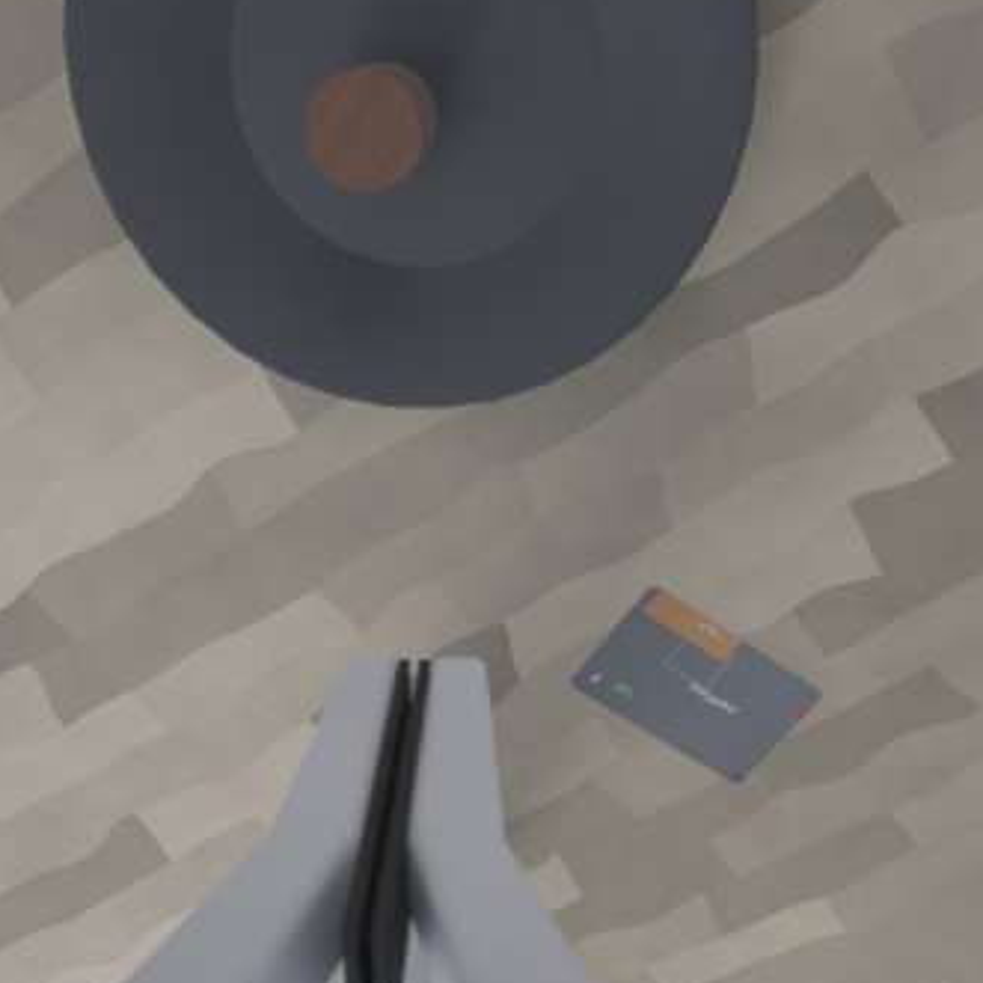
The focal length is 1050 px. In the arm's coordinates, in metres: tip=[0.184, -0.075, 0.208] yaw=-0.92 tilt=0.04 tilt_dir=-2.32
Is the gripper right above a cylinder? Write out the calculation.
Cylinder: pixel (369, 126)
Going straight down, the gripper lands at: (482, 236)
Offset right in the picture ≈ -0.027 m
Offset up in the picture ≈ 0.037 m
Picture right, in the arm's axes = (cos(yaw), sin(yaw)) = (cos(-0.92), sin(-0.92)) = (0.606, -0.796)
Picture up, in the arm's axes = (-sin(yaw), cos(yaw)) = (0.796, 0.606)
Move = offset right × picture right + offset up × picture up = -0.027 × (0.606, -0.796) + 0.037 × (0.796, 0.606) = (0.013, 0.044) m
New position = tip + move = (0.184, -0.075) + (0.013, 0.044) = (0.197, -0.031) m
Distance to move = √(0.013² + 0.044²) = 0.046 m
Lined up (within 0.02 m)? 0.046 ≥ 0.02, so no
